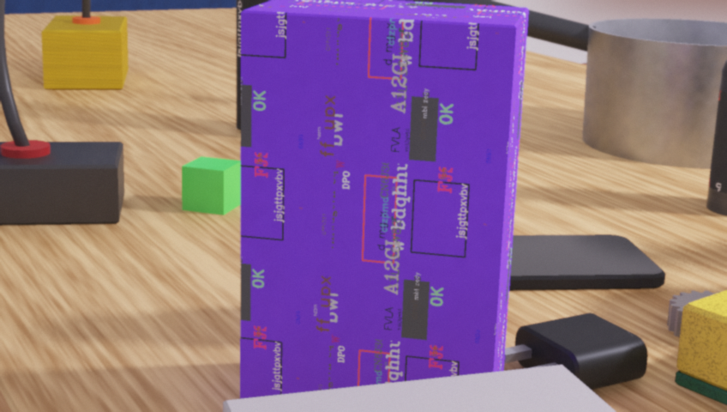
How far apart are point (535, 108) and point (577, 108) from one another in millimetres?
42

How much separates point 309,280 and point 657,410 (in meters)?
0.16

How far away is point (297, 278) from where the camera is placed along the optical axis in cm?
44.0

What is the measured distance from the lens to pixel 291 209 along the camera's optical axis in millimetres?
433

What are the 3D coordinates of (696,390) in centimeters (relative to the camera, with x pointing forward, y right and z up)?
(49.9, 14.3, -7.9)

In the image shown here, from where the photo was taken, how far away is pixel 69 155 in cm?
71.7

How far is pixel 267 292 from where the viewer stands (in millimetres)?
444

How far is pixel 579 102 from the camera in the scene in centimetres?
114.5

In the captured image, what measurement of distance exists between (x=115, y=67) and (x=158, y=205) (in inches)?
16.11

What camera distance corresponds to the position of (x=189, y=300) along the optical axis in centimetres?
58.8

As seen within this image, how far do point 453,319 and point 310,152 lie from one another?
82mm

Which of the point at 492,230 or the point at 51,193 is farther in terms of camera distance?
the point at 51,193

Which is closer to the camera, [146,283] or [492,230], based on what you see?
[492,230]

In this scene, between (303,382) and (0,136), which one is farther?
(0,136)

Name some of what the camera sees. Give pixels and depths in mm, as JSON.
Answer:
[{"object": "block", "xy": [211, 185], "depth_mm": 732}]

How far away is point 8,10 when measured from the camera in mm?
3998

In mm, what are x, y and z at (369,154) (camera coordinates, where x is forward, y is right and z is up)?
(421, 2, 19)

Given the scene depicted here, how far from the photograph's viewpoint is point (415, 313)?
0.43 m
